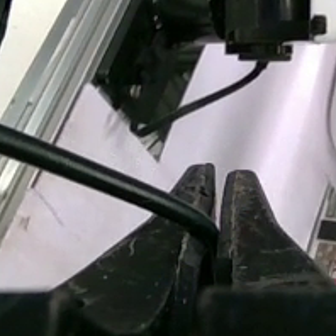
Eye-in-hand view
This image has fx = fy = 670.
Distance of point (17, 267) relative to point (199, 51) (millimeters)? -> around 271mm
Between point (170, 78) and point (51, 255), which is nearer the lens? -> point (51, 255)
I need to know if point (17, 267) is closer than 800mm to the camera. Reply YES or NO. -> YES
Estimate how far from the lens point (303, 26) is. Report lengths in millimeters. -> around 449mm
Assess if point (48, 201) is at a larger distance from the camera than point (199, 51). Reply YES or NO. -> NO
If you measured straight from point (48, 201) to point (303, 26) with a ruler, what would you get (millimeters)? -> around 211mm
